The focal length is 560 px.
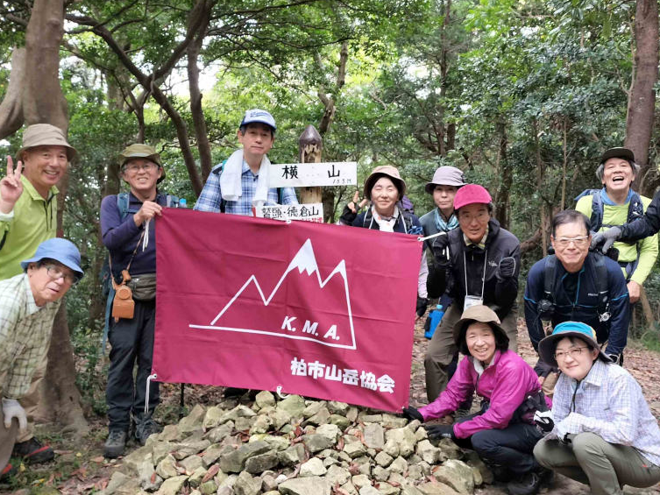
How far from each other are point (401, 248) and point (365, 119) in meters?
9.37

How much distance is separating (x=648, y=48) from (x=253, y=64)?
23.7 ft

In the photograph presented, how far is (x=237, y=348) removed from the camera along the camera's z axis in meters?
4.46

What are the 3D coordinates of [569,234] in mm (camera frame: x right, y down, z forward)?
(1639, -88, 3766)

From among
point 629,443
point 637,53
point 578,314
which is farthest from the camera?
point 637,53

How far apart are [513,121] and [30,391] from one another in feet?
31.3

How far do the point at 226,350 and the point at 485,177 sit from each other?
966 cm

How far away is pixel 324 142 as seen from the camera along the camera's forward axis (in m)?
12.1

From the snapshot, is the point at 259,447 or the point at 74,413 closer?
the point at 259,447

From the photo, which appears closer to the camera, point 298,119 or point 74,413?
point 74,413

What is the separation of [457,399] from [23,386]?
3067mm

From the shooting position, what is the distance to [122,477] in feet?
12.6

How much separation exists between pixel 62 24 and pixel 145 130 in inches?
239

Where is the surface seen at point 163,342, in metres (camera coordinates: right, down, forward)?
(-1.33, 0.76, 4.47)

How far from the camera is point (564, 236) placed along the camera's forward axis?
12.4 feet

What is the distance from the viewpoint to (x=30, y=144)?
4.08 m

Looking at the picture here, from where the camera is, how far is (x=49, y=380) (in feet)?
16.7

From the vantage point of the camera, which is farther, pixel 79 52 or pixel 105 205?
pixel 79 52

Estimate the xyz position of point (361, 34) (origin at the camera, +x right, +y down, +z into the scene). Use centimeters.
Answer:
(53, -354, 947)

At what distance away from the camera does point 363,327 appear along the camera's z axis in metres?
4.34

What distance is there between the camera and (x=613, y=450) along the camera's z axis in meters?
3.29

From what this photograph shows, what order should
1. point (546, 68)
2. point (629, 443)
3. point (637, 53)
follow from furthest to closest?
point (546, 68)
point (637, 53)
point (629, 443)

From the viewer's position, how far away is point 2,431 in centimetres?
369
